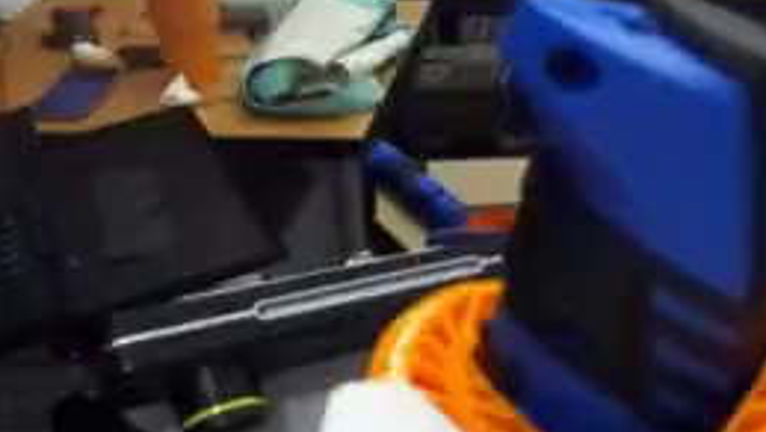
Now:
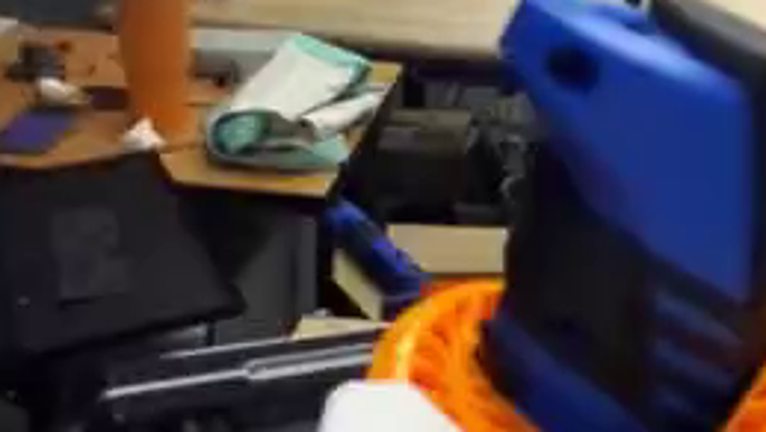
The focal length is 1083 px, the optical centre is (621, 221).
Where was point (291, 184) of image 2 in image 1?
[328, 129]
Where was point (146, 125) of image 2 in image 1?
[181, 82]
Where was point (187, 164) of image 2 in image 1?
[224, 117]
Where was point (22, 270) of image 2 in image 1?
[68, 234]
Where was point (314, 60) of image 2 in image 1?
[341, 3]
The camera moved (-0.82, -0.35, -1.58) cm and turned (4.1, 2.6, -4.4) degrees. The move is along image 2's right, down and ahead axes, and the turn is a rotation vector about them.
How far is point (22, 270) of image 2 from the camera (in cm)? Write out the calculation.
Same point in image 1: (68, 234)
Lens distortion: small
With the camera's turn undone = (68, 234) rotated by (-4.1, -2.6, 4.4) degrees = (1, 267)
Shift in x = 1 - 22 = -21 px
Pixels from centre = 1 - 621 = -620 px
Depth = (focal length * move right - pixels from centre * move ahead) / shift = (1083 * (-0.82) - (-620) * (-1.58)) / (-21) = (-888.06 - 979.6) / (-21) = -1867.66 / (-21) = 88.9 cm
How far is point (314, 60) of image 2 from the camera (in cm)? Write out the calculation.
Same point in image 1: (341, 3)
Lens distortion: small
With the camera's turn undone = (341, 3) rotated by (-4.1, -2.6, 4.4) degrees = (306, 58)
Shift in x = 306 - 314 = -8 px, too small to triangulate
Depth ≈ 165.4 cm
